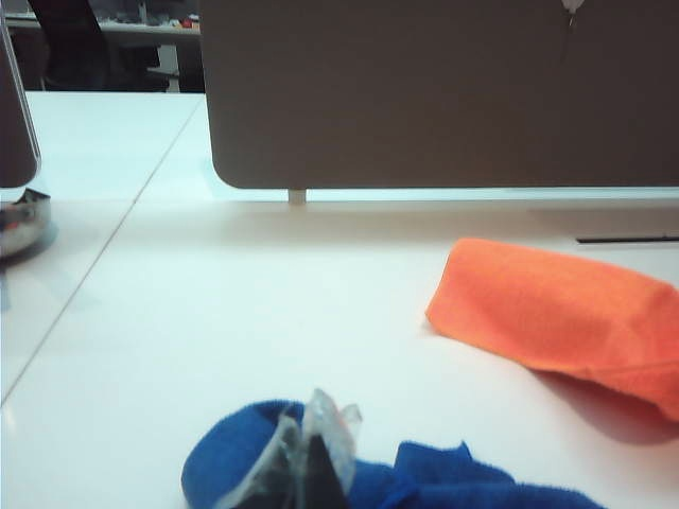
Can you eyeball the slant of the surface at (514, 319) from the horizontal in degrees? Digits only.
75

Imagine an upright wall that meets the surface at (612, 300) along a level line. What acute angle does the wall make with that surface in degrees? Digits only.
89

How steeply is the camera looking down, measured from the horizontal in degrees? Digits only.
28

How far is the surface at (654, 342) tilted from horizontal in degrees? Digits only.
29

